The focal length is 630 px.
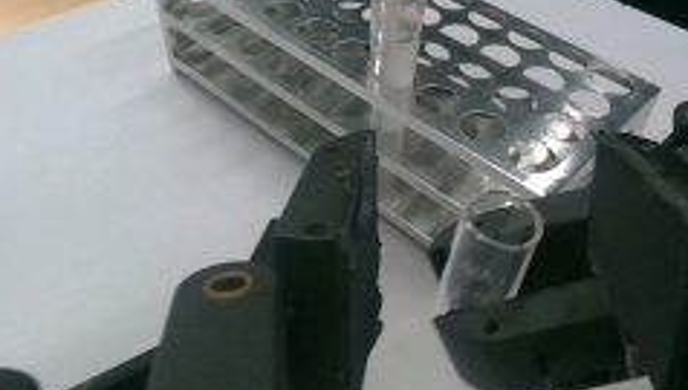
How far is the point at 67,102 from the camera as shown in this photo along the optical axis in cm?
36.2

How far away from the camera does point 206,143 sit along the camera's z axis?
1.121ft

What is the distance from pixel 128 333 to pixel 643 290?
225 millimetres

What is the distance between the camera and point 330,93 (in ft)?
0.972

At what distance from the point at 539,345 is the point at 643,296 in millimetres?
36

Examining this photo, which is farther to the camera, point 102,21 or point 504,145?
point 102,21

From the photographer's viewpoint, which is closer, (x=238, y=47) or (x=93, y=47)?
(x=238, y=47)

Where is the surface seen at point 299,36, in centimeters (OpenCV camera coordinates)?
(-1.9, -7.2, 28.6)

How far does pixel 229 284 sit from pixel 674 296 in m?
0.052

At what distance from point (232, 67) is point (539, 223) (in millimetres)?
250

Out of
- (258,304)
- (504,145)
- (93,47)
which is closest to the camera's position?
(258,304)

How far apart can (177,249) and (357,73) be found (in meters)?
0.112

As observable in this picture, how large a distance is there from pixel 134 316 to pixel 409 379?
0.373 feet

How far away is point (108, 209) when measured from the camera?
1.010 ft

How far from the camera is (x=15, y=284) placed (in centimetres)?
27.8

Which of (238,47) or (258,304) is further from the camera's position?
(238,47)

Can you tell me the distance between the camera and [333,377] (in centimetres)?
8.1

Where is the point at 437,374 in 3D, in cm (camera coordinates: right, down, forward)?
(3.8, 7.1, 24.9)

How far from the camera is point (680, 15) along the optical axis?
946 millimetres

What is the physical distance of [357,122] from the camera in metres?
0.285

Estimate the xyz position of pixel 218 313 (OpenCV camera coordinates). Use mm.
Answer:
(-13, 13, 70)

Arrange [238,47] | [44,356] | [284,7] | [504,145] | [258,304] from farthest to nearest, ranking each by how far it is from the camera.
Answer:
[238,47] → [284,7] → [44,356] → [504,145] → [258,304]

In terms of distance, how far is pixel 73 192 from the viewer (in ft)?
1.034
